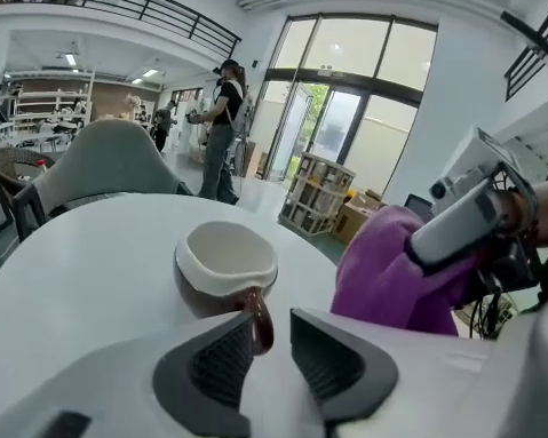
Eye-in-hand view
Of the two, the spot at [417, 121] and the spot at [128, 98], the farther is the spot at [417, 121].
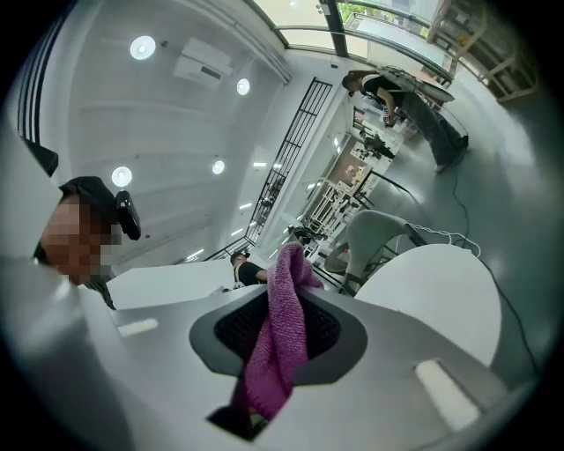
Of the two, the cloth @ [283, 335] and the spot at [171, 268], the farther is the spot at [171, 268].
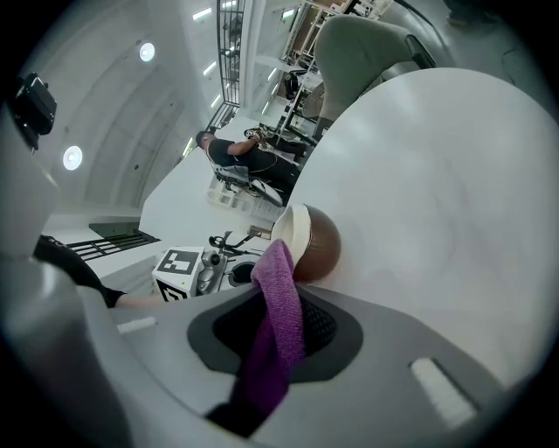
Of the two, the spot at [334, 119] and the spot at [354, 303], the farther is the spot at [334, 119].
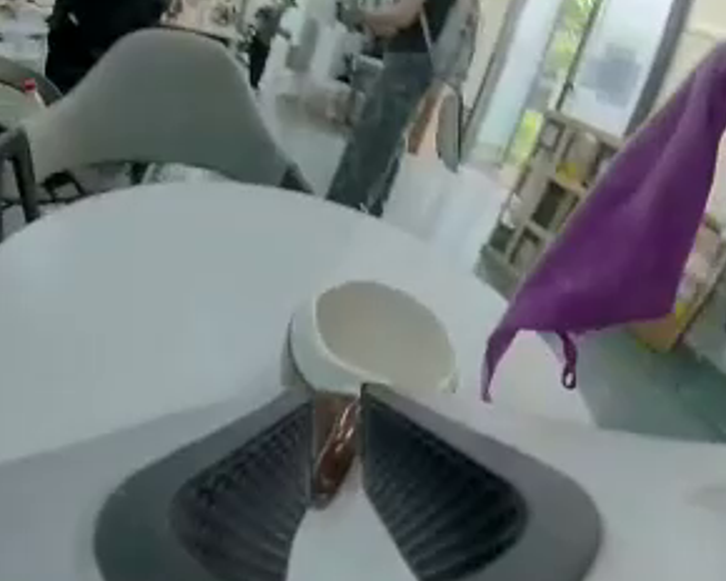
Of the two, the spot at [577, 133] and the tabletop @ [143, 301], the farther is the spot at [577, 133].
